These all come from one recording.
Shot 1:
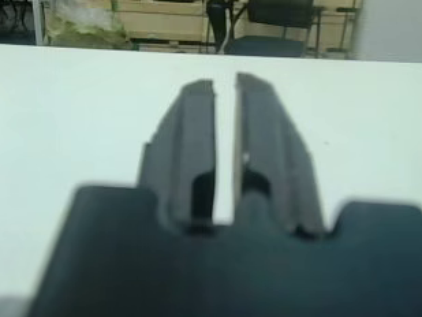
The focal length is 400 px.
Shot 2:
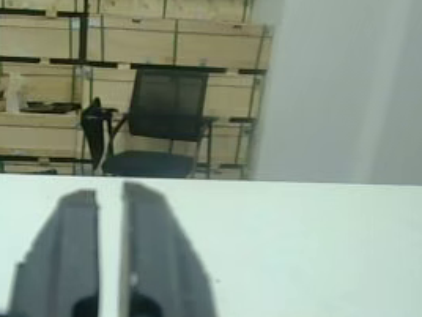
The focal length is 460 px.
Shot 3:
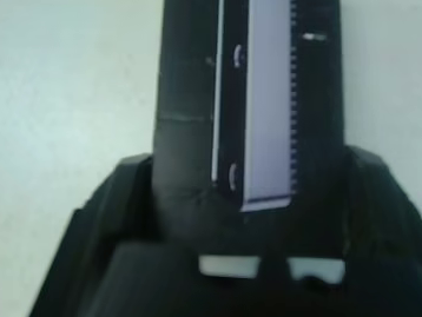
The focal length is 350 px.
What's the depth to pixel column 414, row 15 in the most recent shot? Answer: Approximately 14.0 cm.
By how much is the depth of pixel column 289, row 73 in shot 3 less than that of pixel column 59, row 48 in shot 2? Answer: 248.0 cm.
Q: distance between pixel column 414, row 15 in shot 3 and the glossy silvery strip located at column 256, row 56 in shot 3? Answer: Approximately 8.5 cm.
